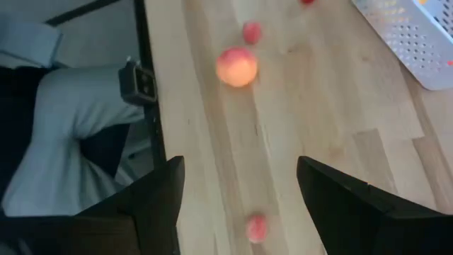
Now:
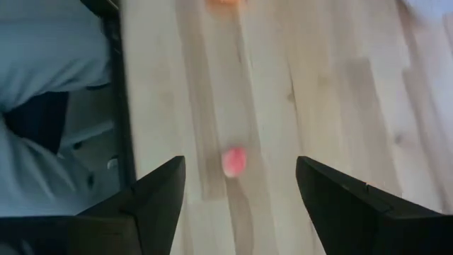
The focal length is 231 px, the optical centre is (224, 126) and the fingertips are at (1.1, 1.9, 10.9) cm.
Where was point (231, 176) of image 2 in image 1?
[255, 242]
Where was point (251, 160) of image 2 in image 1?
[272, 227]
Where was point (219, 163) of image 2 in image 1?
[244, 231]
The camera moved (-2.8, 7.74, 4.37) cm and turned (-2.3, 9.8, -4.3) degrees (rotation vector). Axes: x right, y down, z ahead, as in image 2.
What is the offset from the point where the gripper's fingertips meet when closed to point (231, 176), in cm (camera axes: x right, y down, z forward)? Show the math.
In image 1: (255, 242)
Lens distortion: small
Corrected for the turn = (255, 242) rotated by (2.3, -9.8, 4.3) degrees = (207, 231)
Disparity in y = 231 - 176 = 55 px
Pixels from centre = 231 - 126 = 105 px
Depth = (focal length · move down - pixels from centre · move ahead) / disparity = (231 · 7.74 - 105 · 4.37) / 55 = (1787.94 - 458.85) / 55 = 1329.09 / 55 = 24.2 cm
Right of the camera = (x - centre x) · depth / focal length = (231 - 224) · 24.2 / 231 = 0.7 cm
Down from the camera = (y - centre y) · depth / focal length = (176 - 126) · 24.2 / 231 = 5.2 cm
From the fingertips = (right, down, depth) - fingertips = (0.7, 5.2, 24.2) - (1.1, 1.9, 10.9) = (-0.4, 3.3, 13.3) cm
Between the fingers? no
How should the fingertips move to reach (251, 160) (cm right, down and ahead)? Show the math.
In image 1: (272, 227)
Lens distortion: small
Corrected for the turn = (272, 227) rotated by (2.3, -9.8, 4.3) degrees = (224, 216)
Disparity in y = 216 - 160 = 56 px
Pixels from centre = 216 - 126 = 90 px
Depth = (focal length · move down - pixels from centre · move ahead) / disparity = (231 · 7.74 - 90 · 4.37) / 56 = (1787.94 - 393.3) / 56 = 1394.64 / 56 = 24.9 cm
Right of the camera = (x - centre x) · depth / focal length = (251 - 224) · 24.9 / 231 = 2.9 cm
Down from the camera = (y - centre y) · depth / focal length = (160 - 126) · 24.9 / 231 = 3.7 cm
From the fingertips = (right, down, depth) - fingertips = (2.9, 3.7, 24.9) - (1.1, 1.9, 10.9) = (1.8, 1.8, 14.0) cm
Between the fingers? no
